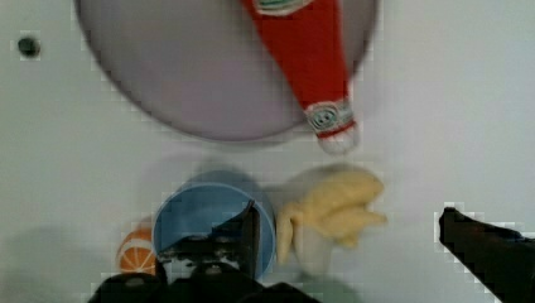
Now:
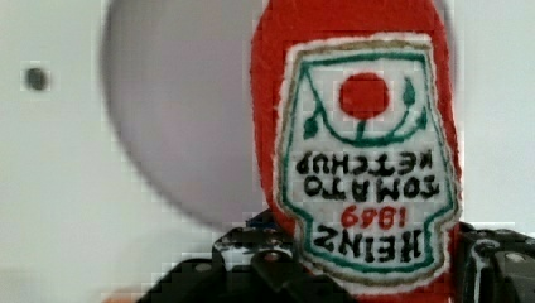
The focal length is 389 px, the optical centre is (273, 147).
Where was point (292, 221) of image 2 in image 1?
moved
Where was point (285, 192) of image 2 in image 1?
moved
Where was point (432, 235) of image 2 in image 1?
moved
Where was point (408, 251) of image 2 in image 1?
moved
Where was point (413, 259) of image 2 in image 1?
moved
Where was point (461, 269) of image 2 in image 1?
on the gripper
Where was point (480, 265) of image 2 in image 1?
on the gripper
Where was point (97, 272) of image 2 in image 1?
out of view
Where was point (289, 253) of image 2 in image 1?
on the gripper
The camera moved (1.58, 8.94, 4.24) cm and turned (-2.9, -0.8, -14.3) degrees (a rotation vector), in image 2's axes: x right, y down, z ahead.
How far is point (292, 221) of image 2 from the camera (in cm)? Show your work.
In image 1: it moved, so can't triangulate
Depth by eye ≈ 12.5 cm
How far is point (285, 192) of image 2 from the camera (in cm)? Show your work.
In image 1: it moved, so can't triangulate
Depth by eye ≈ 12.9 cm
